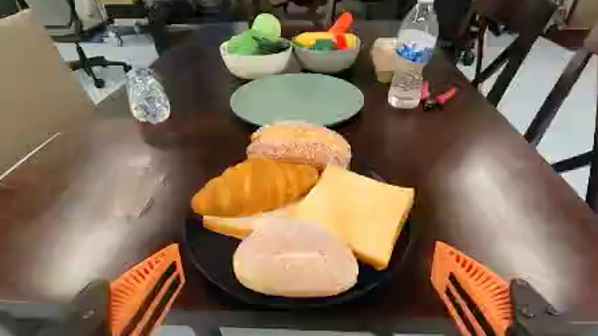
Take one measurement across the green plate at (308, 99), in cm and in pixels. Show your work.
Physical size ≈ 25.1 cm
Edge pixels: (230, 98), (363, 101)
Size in the image = √((363 - 230)² + (101 - 98)²) = 133 px
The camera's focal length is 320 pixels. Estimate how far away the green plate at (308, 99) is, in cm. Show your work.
Distance = focal length · physical size / size in the image = 320 · 25.1 / 133 = 60.4 cm
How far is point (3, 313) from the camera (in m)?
0.302
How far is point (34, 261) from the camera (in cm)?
32.3
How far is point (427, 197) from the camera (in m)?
0.404
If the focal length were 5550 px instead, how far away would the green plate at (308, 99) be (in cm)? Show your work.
Distance = focal length · physical size / size in the image = 5550 · 25.1 / 133 = 1047.4 cm
